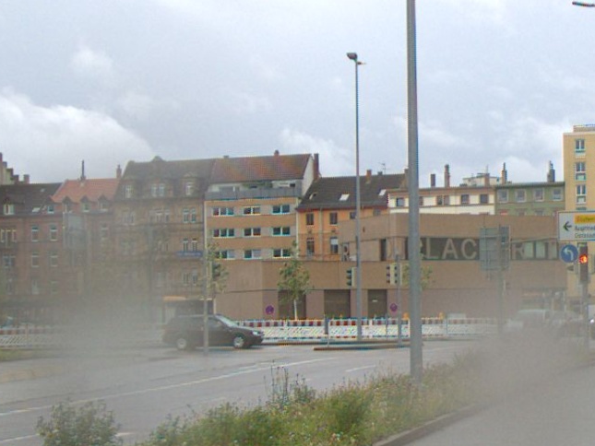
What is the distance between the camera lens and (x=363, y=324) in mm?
76174

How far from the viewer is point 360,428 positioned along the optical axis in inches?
625

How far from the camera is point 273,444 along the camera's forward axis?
13636mm

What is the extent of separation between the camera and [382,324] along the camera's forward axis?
251 feet

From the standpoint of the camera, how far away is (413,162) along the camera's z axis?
80.1 feet

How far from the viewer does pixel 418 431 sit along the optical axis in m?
18.4
